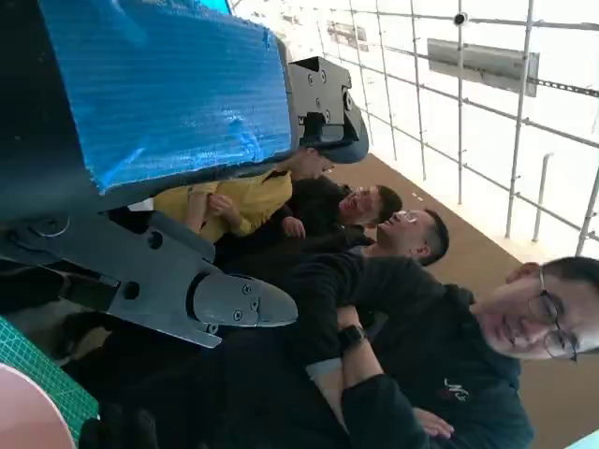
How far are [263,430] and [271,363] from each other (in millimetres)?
108

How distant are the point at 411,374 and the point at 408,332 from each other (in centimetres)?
7.8

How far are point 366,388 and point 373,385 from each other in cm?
1.2

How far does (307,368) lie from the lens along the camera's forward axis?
597mm

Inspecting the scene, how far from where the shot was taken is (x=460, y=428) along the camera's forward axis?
582 mm

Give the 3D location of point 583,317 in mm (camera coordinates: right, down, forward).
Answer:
(448, 142, 570)

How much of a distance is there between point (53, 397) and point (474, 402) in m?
0.63

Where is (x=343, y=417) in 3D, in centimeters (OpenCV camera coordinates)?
(6.6, 28.2, 53.9)

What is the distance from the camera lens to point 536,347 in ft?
1.98

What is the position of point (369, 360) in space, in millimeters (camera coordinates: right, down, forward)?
(109, 206, 563)

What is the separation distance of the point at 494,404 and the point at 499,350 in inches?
3.53

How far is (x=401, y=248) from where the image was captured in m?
1.10

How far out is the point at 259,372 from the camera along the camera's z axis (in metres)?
0.63

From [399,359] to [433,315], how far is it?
0.11 m

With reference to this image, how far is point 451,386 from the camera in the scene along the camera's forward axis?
62.2 centimetres

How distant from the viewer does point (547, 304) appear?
23.40 inches

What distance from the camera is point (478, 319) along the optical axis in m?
0.67

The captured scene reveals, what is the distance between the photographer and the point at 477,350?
65.0 centimetres
